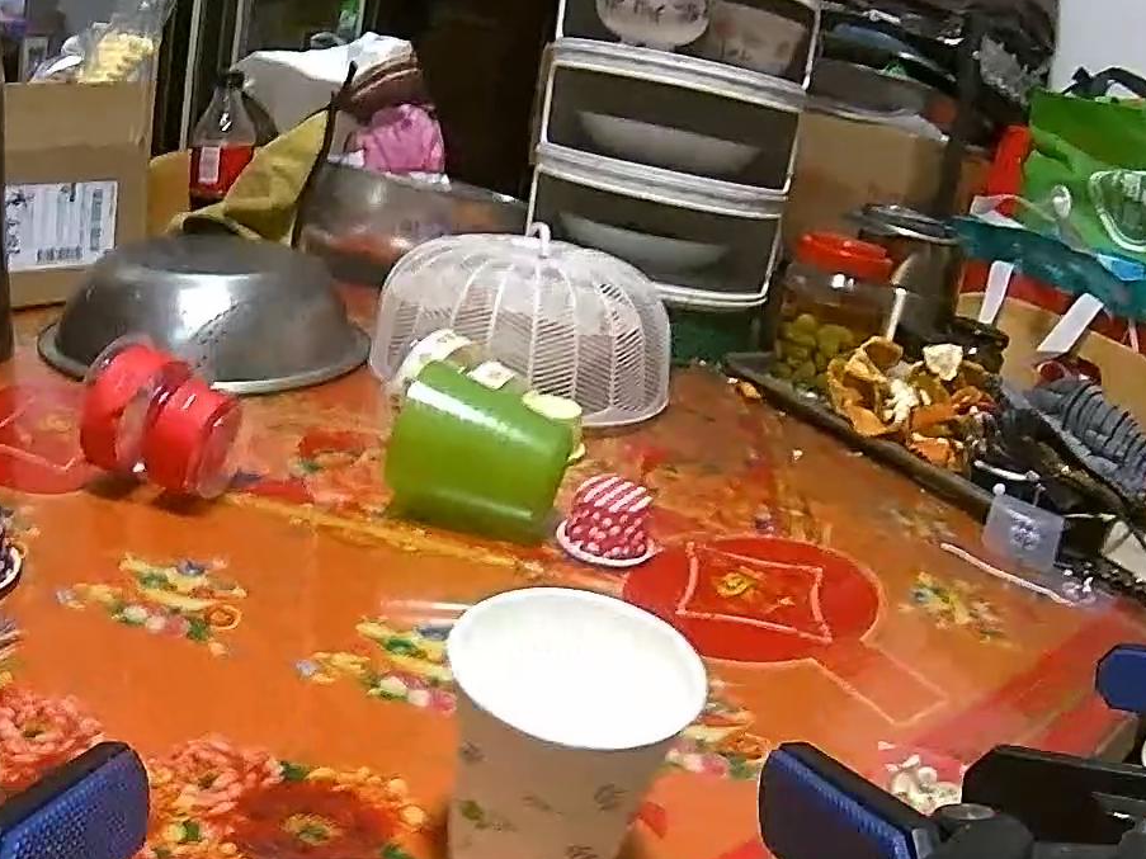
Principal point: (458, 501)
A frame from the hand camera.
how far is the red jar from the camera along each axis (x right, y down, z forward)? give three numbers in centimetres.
(-14.4, -5.4, 44.5)
